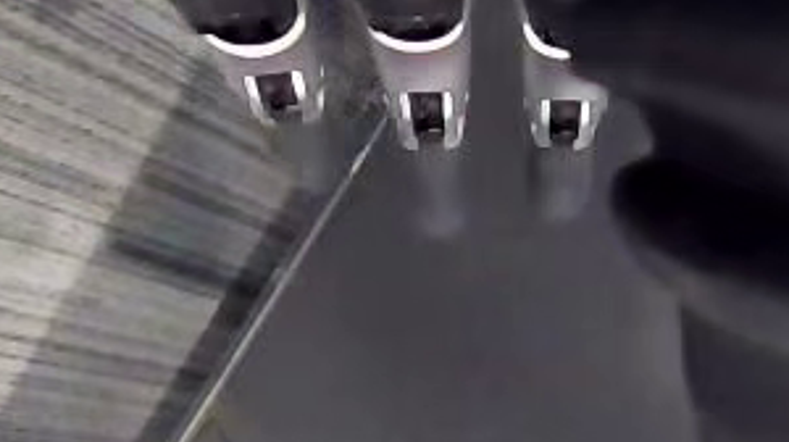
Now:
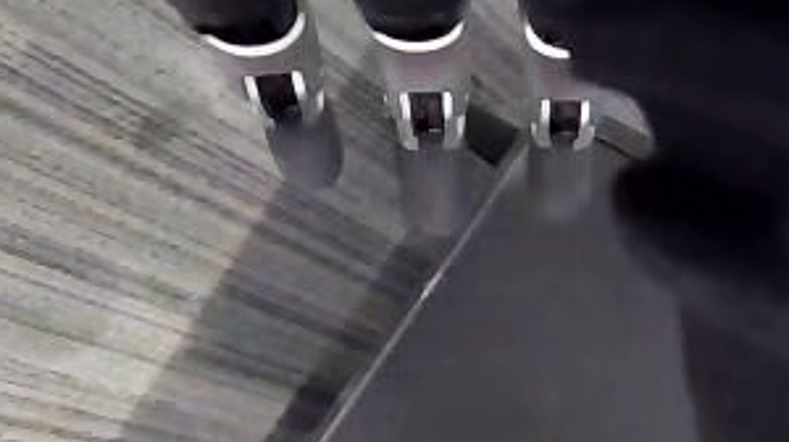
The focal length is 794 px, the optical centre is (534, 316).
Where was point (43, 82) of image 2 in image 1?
out of view
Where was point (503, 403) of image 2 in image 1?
[437, 271]
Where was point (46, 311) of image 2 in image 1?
out of view
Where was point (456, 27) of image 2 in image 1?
on the gripper
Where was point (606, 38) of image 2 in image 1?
on the gripper
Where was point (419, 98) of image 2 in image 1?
on the gripper
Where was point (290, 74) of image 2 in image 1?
on the gripper
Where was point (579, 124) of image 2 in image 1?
on the gripper
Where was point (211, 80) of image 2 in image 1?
out of view
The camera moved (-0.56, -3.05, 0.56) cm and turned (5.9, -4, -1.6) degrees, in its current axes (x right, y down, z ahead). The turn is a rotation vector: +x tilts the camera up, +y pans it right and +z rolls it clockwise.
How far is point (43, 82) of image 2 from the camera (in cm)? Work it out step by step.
Same point in image 1: out of view, so can't triangulate
Depth ≈ 55.7 cm
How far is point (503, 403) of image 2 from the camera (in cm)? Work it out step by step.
Same point in image 1: (437, 271)
Lens distortion: small
Corrected for the turn = (437, 271) rotated by (-5.9, 4, 1.6) degrees = (493, 351)
Disparity in y = 351 - 403 = -52 px
Pixels from centre = 351 - 316 = 35 px
Depth = (focal length * move down - pixels from centre * move ahead) / disparity = (794 * (-3.05) - 35 * 0.56) / (-52) = (-2421.7 - 19.6) / (-52) = -2441.3 / (-52) = 46.9 cm
